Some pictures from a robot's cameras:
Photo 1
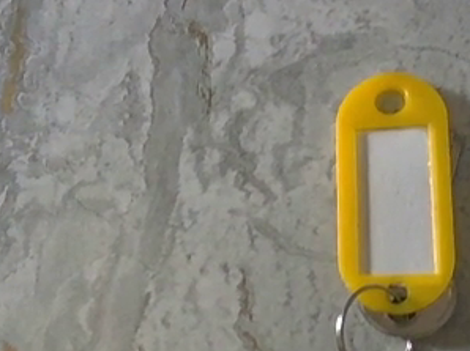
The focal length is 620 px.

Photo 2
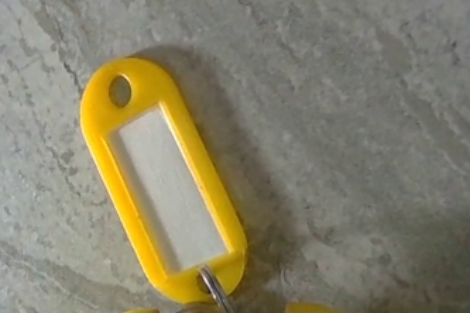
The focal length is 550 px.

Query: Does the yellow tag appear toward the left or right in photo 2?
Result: Left.
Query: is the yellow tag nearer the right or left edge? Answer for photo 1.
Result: Right.
